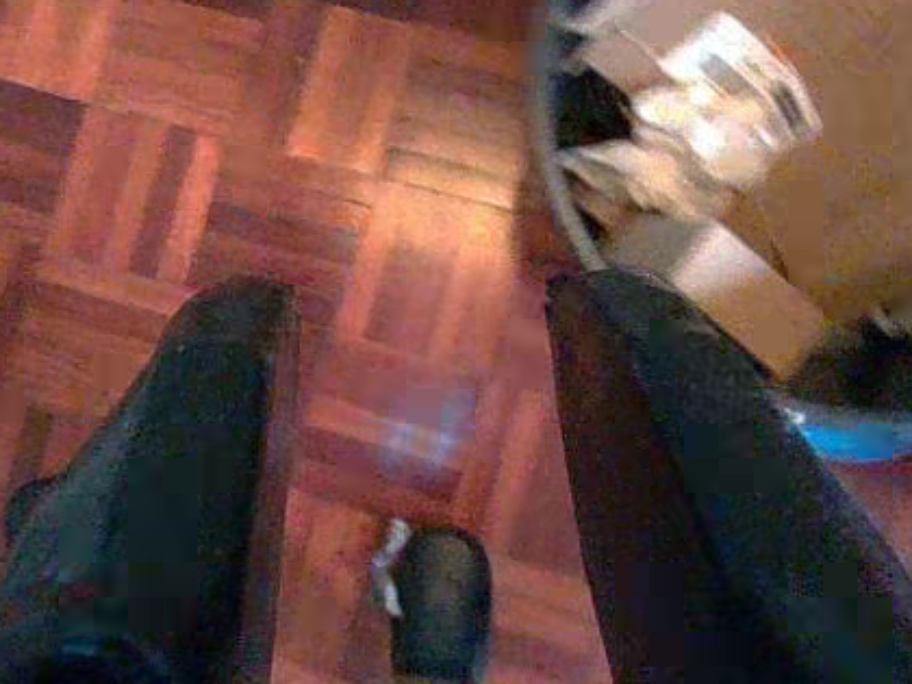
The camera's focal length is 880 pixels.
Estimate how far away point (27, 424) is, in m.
0.711
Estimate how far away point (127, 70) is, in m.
0.727
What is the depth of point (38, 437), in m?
0.709
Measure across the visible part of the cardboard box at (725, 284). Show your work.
Real span ≈ 12.5 cm
Edges: (630, 217), (813, 346)
Span in pixels = √((813 - 630)² + (346 - 217)²) = 224 px
